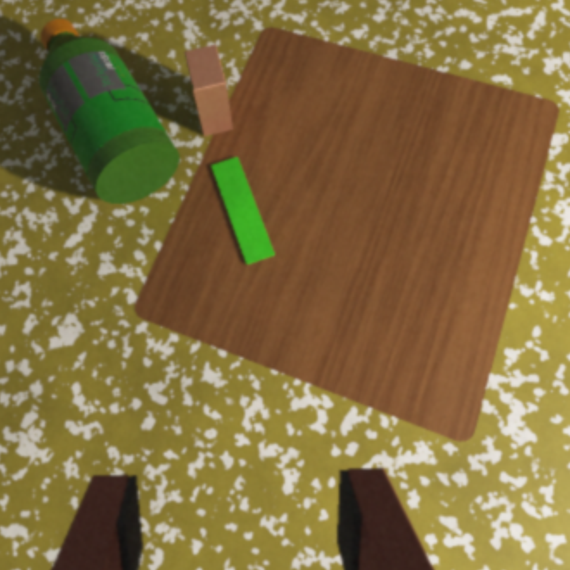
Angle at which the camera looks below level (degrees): 73 degrees
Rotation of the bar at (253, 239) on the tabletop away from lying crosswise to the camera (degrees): 70 degrees
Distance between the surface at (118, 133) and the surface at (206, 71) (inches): 3in
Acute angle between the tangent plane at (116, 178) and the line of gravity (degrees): 0 degrees
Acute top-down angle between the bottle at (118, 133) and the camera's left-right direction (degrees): 59 degrees
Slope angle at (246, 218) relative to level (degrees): 0 degrees
